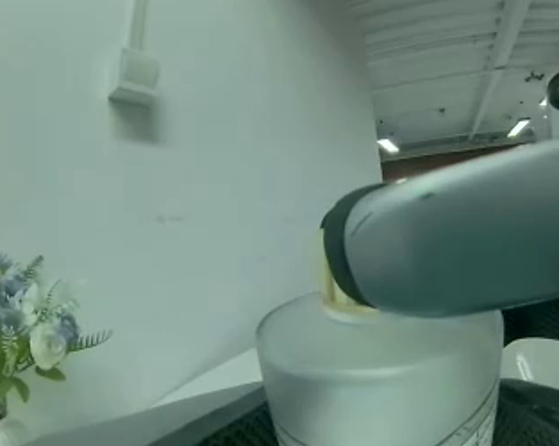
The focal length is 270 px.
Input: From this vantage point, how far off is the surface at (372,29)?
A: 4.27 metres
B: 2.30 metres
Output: B
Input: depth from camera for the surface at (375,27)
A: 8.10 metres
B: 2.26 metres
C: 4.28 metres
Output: B
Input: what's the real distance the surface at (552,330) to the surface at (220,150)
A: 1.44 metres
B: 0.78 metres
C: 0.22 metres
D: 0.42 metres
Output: B
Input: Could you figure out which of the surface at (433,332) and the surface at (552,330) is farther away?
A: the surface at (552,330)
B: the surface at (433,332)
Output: A
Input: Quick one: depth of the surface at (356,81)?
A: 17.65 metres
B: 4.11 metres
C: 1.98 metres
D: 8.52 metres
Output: C
